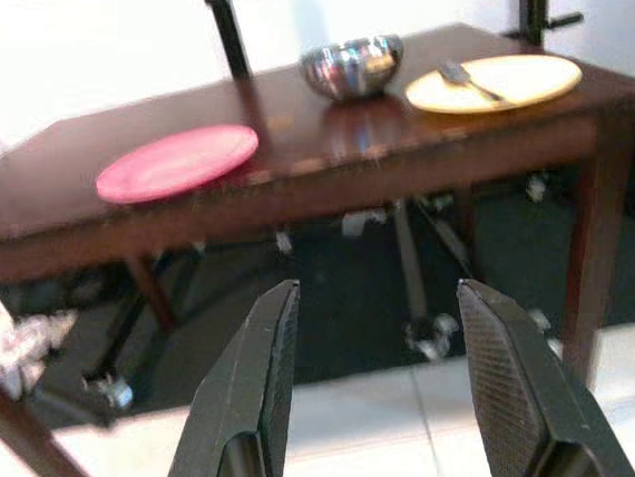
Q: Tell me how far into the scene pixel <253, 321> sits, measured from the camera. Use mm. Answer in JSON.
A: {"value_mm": 88}
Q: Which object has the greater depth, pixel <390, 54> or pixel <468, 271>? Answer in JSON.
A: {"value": "pixel <468, 271>"}
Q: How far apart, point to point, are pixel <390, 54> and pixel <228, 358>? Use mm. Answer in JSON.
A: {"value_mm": 635}
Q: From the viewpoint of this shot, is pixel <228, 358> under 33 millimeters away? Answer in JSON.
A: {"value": false}
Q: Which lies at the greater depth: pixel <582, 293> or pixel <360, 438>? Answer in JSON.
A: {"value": "pixel <360, 438>"}
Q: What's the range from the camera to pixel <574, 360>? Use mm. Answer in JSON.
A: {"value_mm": 693}
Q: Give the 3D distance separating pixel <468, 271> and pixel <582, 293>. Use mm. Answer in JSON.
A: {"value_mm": 444}
